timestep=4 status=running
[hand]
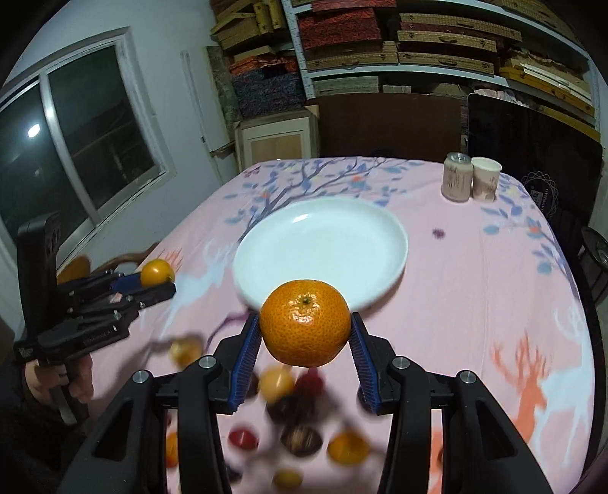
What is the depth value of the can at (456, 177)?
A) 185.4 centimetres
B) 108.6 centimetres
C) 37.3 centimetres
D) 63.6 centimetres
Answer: C)
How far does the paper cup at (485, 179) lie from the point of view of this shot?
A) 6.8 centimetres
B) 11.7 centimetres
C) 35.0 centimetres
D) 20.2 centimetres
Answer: C)
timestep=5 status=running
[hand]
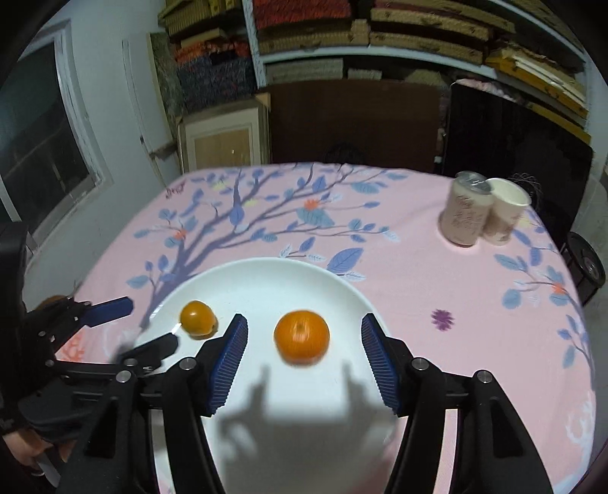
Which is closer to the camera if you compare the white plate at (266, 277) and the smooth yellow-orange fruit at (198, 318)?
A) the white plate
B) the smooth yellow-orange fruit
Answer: B)
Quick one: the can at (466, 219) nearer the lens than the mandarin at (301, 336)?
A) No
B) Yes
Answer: A)
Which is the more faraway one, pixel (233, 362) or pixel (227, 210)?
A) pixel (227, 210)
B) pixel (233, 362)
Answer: A)
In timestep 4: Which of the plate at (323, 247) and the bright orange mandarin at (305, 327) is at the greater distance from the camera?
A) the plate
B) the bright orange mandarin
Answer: A)
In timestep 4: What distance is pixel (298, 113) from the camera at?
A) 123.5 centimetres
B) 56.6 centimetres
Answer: A)
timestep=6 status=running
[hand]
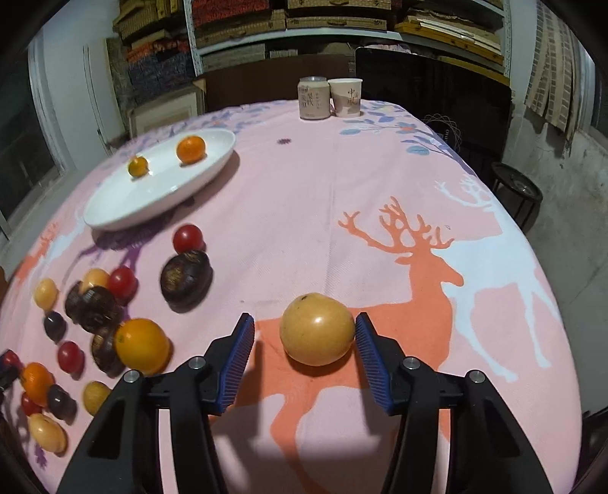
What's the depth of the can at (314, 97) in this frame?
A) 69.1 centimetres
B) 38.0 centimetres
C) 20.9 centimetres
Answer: B)
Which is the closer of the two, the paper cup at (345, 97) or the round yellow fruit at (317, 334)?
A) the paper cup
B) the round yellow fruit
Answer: B)
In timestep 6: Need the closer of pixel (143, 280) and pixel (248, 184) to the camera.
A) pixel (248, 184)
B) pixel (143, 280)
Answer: B)
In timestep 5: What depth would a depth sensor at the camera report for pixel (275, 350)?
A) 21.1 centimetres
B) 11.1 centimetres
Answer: A)
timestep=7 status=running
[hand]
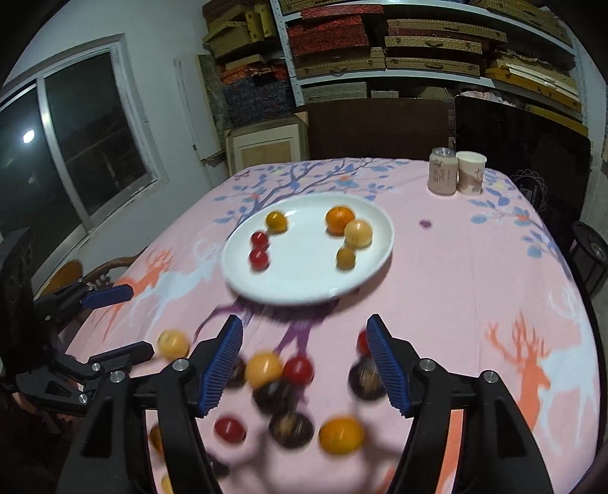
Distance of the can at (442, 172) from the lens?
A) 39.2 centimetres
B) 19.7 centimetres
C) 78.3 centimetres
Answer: A)
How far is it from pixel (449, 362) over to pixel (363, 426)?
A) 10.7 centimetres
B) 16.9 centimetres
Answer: A)
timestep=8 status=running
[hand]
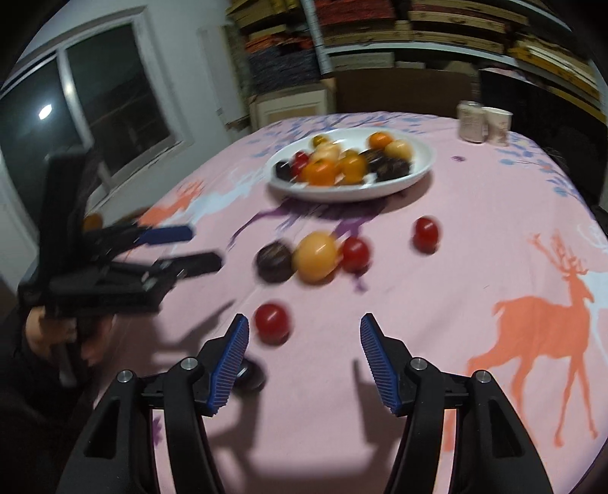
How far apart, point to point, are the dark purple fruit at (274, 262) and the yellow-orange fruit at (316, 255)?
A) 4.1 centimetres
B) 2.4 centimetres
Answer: A)
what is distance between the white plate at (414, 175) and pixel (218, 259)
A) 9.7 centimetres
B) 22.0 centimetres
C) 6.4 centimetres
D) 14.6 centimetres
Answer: B)
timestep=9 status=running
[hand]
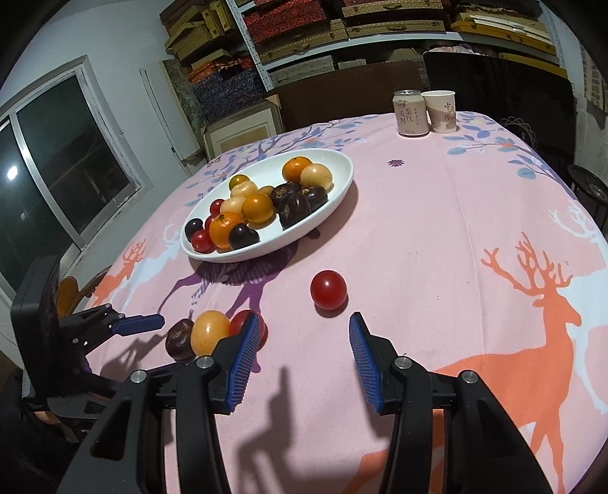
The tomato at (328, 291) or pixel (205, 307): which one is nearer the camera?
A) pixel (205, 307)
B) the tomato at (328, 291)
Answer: B)
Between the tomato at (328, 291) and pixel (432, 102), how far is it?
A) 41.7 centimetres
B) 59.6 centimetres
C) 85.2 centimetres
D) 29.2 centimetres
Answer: A)
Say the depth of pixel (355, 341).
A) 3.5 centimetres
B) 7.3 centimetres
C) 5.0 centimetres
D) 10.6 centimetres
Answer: D)
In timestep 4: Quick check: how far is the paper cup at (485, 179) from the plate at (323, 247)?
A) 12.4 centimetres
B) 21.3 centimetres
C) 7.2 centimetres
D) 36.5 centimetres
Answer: D)
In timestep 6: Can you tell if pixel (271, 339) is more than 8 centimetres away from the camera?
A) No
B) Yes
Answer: B)
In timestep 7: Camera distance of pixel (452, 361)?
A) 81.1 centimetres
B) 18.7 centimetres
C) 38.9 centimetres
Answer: B)
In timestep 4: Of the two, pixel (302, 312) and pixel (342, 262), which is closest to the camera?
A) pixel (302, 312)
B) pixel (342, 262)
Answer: A)
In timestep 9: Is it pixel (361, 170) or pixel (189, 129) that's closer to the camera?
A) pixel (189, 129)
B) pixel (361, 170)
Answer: B)
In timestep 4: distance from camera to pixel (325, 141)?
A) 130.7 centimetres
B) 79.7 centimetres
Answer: A)
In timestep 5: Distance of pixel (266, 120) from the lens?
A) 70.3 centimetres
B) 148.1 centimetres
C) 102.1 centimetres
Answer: C)
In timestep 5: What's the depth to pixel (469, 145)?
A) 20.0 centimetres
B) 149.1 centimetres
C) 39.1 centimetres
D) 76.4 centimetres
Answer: D)
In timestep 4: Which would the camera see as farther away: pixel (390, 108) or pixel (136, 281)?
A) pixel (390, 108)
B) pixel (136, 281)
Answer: A)
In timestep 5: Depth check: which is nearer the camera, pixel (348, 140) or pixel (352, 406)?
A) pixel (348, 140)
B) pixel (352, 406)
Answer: B)
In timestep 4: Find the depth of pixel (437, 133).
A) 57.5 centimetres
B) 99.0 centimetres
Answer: B)
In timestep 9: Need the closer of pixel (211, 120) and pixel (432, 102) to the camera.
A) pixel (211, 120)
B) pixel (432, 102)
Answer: B)
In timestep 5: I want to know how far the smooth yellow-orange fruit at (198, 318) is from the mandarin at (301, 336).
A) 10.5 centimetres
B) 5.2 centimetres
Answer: A)
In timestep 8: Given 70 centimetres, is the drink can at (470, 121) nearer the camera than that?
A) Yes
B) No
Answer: A)
